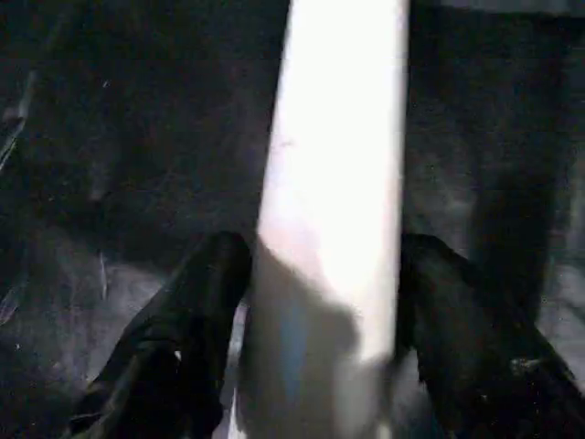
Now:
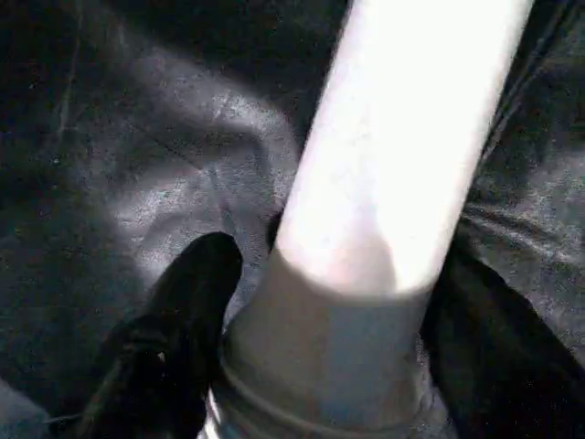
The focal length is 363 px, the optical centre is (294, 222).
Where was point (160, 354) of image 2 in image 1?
on the gripper
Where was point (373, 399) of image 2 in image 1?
out of view
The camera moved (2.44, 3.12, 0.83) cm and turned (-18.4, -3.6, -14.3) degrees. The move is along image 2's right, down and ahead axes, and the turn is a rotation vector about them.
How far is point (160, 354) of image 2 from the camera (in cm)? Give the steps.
Same point in image 1: it moves with the camera, so can't triangulate
Depth by eye ≈ 6.0 cm
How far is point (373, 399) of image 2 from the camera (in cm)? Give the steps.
Same point in image 1: out of view, so can't triangulate
Depth by eye ≈ 7.8 cm
